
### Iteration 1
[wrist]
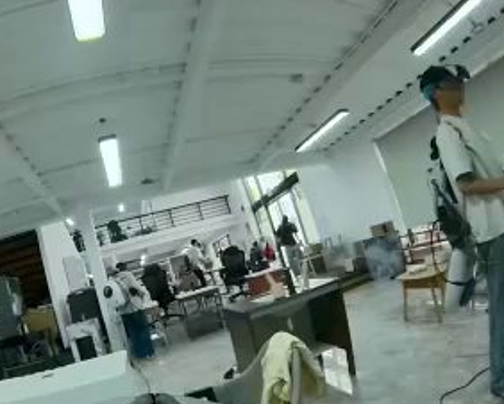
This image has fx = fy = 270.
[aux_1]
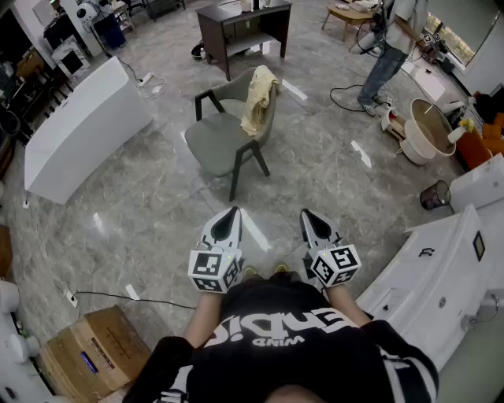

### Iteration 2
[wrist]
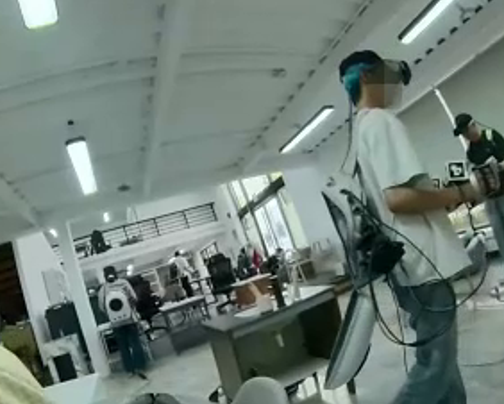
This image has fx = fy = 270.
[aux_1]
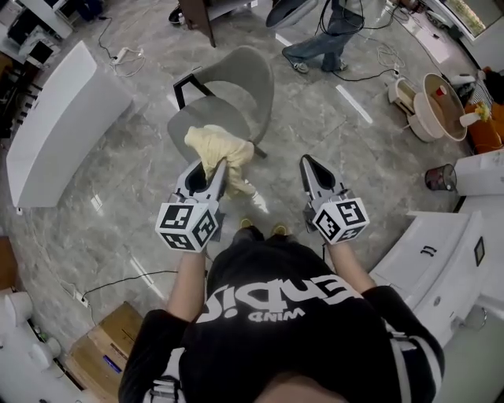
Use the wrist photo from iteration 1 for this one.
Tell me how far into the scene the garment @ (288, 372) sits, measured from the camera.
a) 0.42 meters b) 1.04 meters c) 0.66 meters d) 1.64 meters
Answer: c) 0.66 meters
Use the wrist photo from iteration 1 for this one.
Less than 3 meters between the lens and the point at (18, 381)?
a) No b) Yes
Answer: b) Yes
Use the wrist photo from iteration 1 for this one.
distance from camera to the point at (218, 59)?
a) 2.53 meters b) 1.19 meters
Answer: a) 2.53 meters
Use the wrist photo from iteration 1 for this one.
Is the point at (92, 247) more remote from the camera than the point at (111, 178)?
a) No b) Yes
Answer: b) Yes
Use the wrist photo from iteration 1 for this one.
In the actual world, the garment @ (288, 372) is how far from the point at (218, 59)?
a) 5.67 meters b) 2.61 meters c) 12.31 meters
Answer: b) 2.61 meters
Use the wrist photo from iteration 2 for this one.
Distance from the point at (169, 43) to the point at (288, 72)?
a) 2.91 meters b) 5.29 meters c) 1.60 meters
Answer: c) 1.60 meters
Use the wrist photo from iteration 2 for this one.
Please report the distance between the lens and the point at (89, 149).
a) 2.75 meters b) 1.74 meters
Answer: a) 2.75 meters
